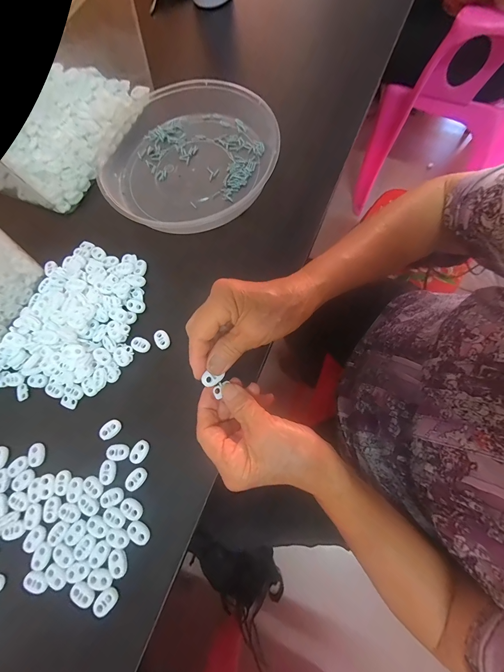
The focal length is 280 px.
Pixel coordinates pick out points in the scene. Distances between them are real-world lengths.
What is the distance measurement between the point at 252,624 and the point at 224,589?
0.444ft

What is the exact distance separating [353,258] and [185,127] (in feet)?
1.143

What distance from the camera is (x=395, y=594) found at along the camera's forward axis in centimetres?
24.6

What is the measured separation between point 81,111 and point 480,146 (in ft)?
4.028

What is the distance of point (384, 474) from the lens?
1.058 ft

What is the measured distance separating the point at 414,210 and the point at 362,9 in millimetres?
575

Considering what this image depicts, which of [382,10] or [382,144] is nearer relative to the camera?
[382,10]

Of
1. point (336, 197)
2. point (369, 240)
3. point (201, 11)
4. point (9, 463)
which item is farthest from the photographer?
point (336, 197)

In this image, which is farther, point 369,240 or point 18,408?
point 18,408

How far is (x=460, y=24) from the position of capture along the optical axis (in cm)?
63.4

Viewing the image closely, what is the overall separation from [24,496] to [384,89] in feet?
4.128

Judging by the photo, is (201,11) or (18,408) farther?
(201,11)

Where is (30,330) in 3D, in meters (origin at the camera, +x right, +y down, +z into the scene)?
(-0.252, -0.006, 0.323)

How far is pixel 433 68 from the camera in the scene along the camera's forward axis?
747 mm

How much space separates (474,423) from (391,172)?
4.707 feet

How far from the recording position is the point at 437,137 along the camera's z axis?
4.109 feet

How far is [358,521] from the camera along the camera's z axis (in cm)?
23.3

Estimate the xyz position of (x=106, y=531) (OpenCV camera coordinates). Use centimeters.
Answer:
(-13.6, 18.2, 26.4)

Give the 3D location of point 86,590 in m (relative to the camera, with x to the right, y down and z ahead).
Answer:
(-0.148, 0.226, 0.252)

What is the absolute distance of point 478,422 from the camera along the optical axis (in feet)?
0.734

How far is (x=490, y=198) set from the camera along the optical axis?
0.750 ft

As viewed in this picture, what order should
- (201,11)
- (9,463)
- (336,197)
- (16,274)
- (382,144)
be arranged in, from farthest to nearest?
1. (336,197)
2. (382,144)
3. (201,11)
4. (16,274)
5. (9,463)

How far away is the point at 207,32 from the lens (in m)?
0.555
